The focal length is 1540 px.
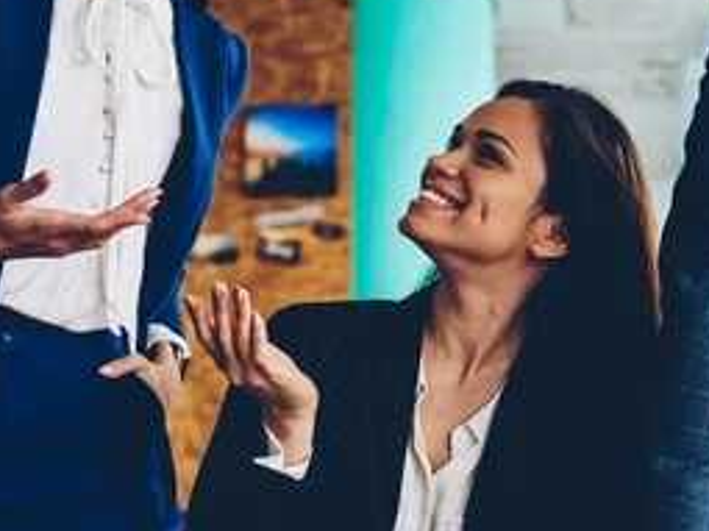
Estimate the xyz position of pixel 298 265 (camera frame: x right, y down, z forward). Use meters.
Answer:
(-0.20, 0.00, 5.62)

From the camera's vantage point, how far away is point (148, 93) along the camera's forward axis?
176 centimetres

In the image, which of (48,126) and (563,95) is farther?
(563,95)

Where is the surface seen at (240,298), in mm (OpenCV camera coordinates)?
(-121, 35, 1679)

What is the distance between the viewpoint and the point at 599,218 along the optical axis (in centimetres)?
212

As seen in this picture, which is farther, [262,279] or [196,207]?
[262,279]

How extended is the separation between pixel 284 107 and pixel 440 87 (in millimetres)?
596

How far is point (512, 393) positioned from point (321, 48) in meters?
3.97

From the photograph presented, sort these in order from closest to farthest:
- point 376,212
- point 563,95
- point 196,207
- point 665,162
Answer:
point 196,207 → point 563,95 → point 376,212 → point 665,162

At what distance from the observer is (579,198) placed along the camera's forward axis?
84.0 inches

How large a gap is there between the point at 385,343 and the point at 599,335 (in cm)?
29

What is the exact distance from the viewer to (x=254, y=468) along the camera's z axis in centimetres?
179

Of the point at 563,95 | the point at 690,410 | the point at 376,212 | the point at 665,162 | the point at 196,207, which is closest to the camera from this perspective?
the point at 690,410

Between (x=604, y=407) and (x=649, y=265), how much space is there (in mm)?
255

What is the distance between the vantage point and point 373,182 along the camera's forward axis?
18.1 ft

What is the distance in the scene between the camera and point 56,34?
1705 mm

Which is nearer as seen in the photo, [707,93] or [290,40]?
[707,93]

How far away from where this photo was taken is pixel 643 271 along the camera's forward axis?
206 cm

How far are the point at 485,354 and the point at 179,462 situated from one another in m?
3.69

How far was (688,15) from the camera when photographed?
6513mm

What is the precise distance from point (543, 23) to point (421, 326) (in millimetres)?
4887

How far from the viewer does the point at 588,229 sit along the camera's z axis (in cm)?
212

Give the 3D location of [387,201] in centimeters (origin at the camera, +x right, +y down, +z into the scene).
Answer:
(12, -23, 548)
